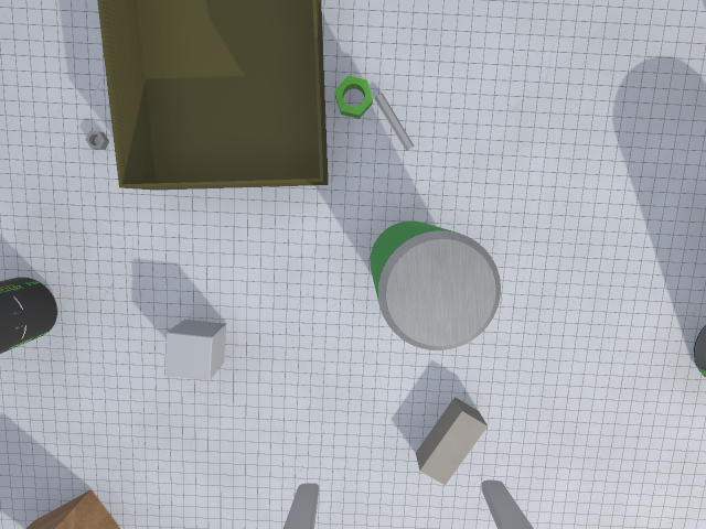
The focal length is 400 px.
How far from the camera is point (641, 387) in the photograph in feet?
1.142

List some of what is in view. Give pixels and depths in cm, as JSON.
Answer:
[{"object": "block", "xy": [194, 349], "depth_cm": 30.7}, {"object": "can", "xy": [434, 284], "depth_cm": 21.0}, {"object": "nut", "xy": [353, 85], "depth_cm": 30.2}, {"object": "bin", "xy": [215, 93], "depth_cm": 30.9}]

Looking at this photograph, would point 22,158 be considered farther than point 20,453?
No

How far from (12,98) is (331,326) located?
0.310m

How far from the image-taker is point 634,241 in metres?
0.329

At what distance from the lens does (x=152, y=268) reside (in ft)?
1.093

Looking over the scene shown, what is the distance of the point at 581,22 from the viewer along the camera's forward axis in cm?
30.3

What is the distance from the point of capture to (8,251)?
0.331m

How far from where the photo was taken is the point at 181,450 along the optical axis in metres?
0.359

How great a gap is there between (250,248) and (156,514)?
10.43 inches

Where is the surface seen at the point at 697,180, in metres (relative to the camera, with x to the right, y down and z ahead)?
(0.277, -0.068, 0.321)

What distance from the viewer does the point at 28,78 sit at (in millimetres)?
311

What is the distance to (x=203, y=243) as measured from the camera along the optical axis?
33.0 cm

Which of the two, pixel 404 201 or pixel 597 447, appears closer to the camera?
pixel 404 201

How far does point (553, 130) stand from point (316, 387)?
0.944 ft

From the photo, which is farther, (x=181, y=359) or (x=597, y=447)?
(x=597, y=447)

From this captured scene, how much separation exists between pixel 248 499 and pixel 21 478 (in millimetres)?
207

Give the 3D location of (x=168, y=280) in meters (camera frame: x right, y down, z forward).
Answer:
(-0.155, 0.013, 0.335)
